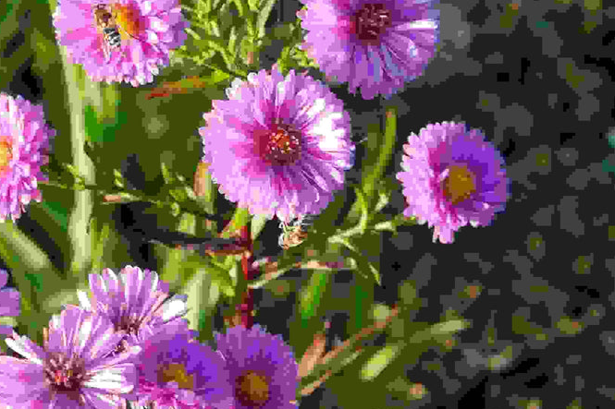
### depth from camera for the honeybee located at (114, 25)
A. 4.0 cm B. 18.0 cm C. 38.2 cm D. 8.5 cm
C. 38.2 cm

